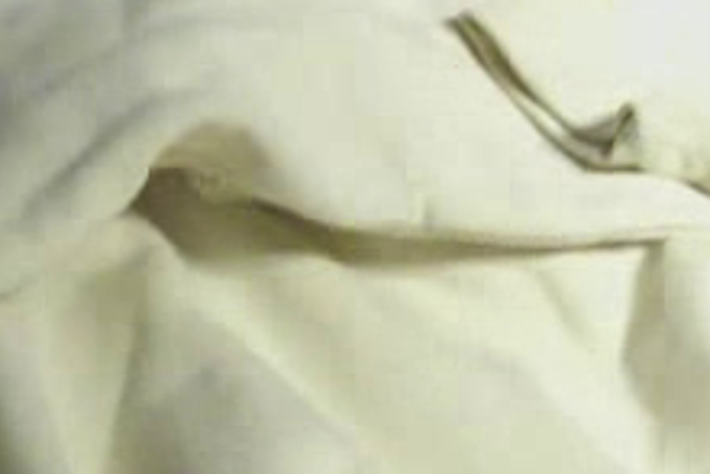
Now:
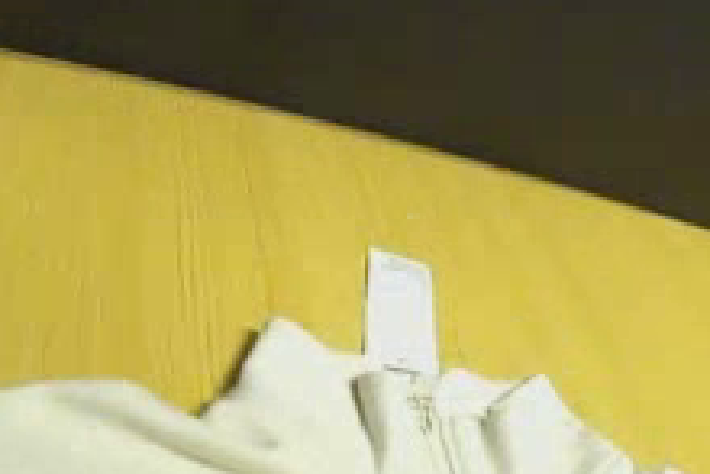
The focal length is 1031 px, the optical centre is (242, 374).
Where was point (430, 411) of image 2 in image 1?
out of view
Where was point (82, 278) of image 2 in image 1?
out of view
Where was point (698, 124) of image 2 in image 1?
out of view
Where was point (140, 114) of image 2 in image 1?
out of view
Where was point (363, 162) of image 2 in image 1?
out of view
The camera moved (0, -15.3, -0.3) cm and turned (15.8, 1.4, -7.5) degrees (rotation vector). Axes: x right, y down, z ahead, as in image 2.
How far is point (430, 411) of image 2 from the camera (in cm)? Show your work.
Match in image 1: out of view, so can't triangulate
Estimated depth ~ 48.7 cm
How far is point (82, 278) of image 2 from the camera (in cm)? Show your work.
Match in image 1: out of view, so can't triangulate
Estimated depth ~ 48.7 cm
